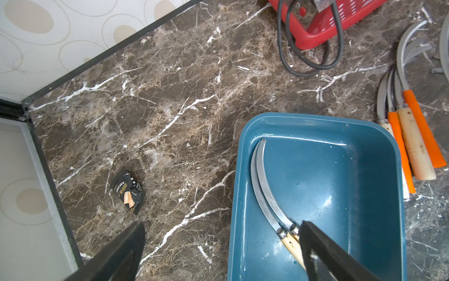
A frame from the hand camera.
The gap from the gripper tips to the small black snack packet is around 11 inches.
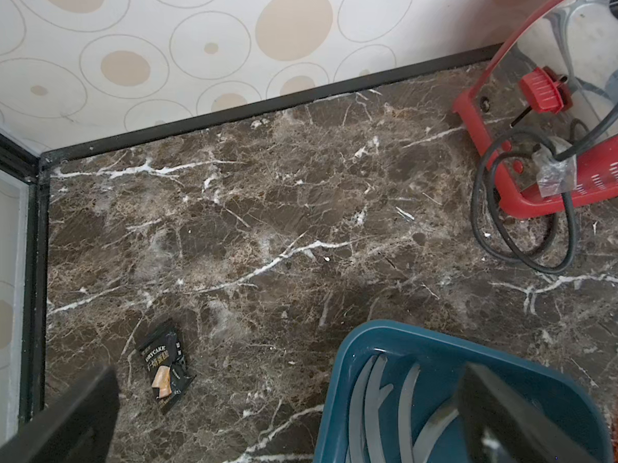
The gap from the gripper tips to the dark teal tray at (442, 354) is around 13 inches.
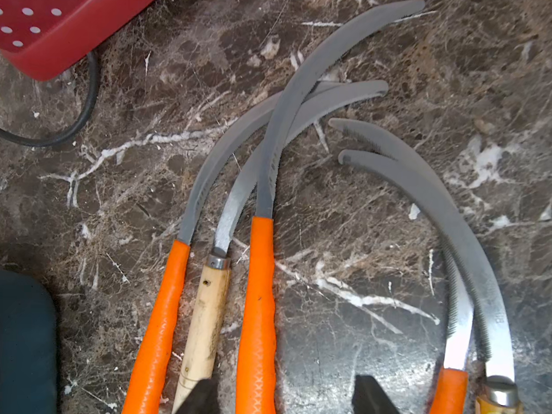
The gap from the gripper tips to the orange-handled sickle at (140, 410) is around 8 inches.
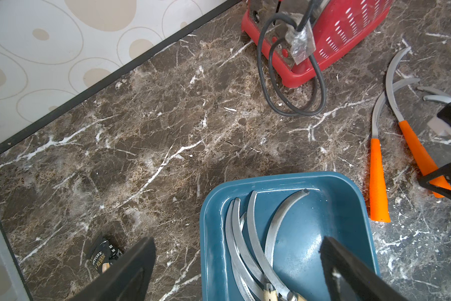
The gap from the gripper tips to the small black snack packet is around 13 inches.
